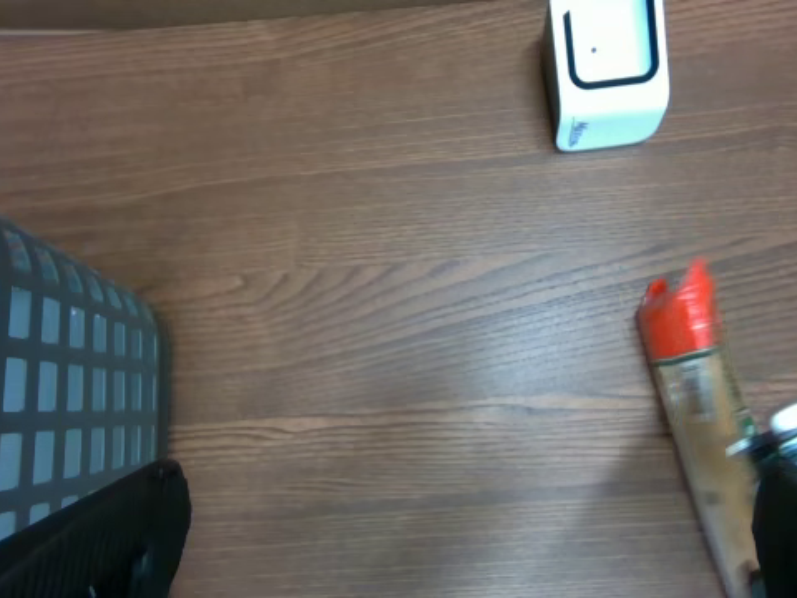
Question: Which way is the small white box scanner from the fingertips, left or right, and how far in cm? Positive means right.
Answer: 11.1

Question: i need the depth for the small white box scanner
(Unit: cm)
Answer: 42.5

